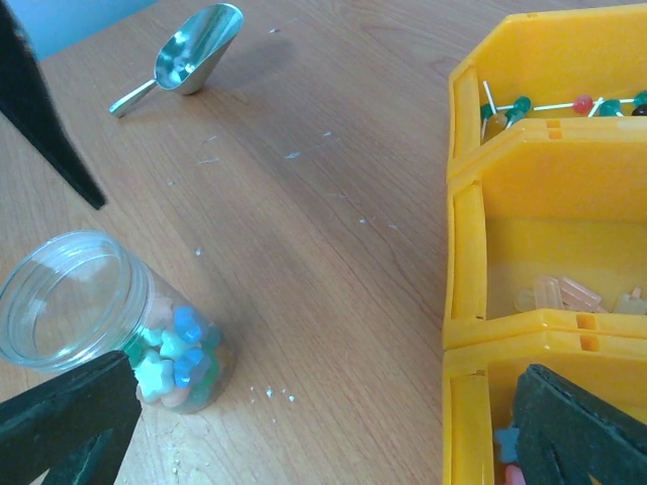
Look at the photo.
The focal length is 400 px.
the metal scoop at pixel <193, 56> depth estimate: 44 centimetres
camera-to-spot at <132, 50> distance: 52 centimetres
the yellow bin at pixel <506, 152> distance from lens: 24 centimetres
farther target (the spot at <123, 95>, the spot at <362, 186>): the spot at <123, 95>
